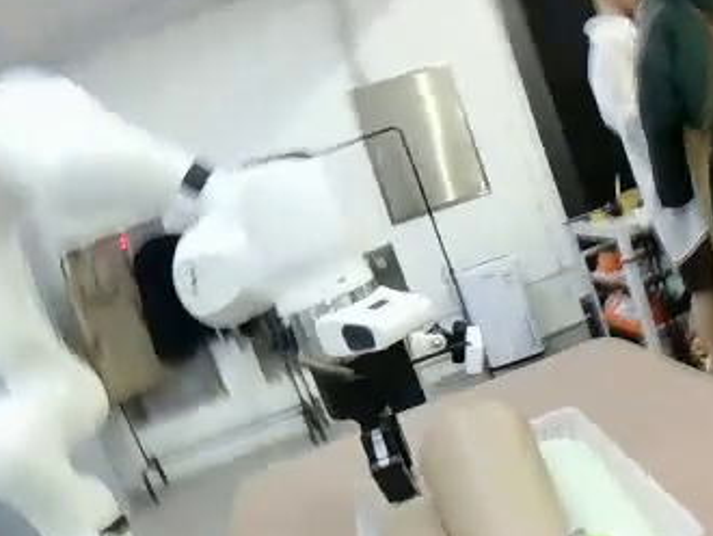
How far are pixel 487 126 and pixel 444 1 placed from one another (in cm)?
73.4

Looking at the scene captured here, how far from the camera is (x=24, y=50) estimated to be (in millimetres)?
3589

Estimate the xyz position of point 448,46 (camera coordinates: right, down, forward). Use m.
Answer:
(0.500, -1.207, 4.157)

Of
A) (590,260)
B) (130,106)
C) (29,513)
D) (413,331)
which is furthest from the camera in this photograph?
(130,106)

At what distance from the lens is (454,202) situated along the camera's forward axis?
13.763ft

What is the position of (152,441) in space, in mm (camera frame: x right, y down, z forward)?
(-1106, 936, 4089)

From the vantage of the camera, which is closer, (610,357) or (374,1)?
(610,357)

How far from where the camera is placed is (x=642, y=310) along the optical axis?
9.701 ft

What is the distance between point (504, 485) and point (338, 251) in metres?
0.244

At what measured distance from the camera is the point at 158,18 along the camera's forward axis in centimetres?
390.1

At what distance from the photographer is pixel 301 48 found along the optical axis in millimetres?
4082

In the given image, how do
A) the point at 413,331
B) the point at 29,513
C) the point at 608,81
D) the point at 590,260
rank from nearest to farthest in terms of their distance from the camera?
the point at 413,331 → the point at 29,513 → the point at 608,81 → the point at 590,260

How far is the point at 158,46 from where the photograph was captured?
401.8 centimetres

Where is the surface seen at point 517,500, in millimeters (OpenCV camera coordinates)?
(100, 142, 464)

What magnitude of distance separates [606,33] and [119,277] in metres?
2.736

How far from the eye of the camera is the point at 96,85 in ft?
13.123

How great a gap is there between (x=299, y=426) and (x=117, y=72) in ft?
7.021

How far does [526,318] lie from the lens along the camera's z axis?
4008 mm

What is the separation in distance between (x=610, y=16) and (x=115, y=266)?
2751 millimetres

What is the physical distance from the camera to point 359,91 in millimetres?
4121

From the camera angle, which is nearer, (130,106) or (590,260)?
(590,260)

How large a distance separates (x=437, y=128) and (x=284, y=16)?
1020mm

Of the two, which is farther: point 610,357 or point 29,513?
point 610,357
